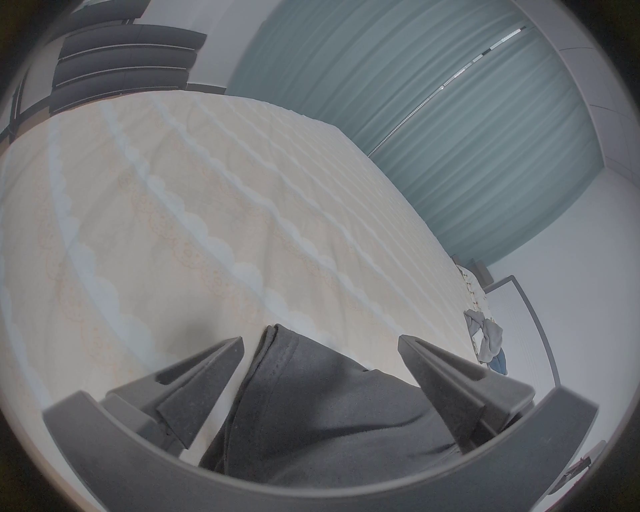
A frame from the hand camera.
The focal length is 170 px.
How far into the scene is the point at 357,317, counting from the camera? ~17.7 cm
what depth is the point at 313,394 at ~9.8 cm
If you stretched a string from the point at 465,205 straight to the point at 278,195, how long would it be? ~174.5 cm
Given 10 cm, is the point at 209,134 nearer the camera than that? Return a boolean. false
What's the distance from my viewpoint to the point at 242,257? ~12.8 cm
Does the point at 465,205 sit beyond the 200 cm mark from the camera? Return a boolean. false
